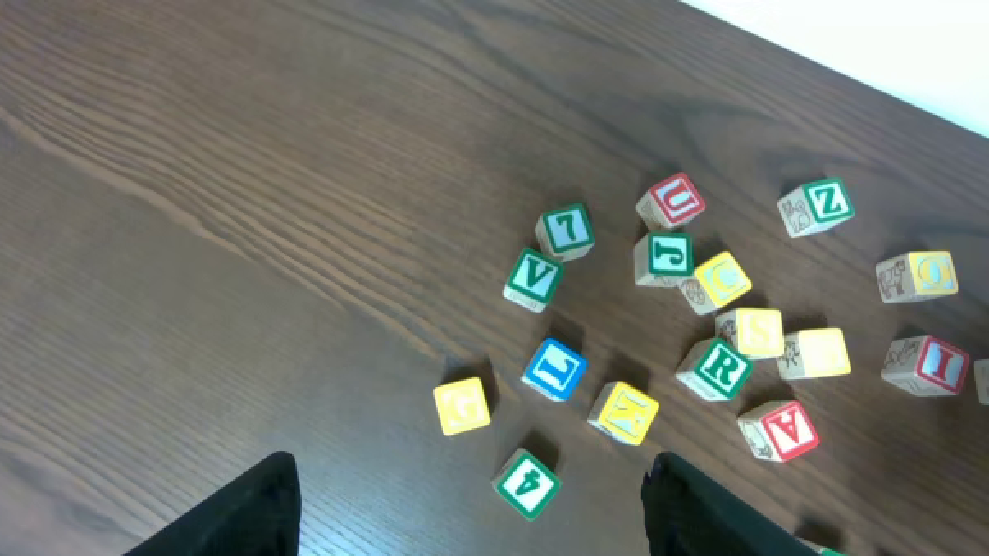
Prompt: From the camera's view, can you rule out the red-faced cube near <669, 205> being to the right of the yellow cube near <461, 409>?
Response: No

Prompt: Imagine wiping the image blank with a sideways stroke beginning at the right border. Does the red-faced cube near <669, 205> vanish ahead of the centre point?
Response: Yes

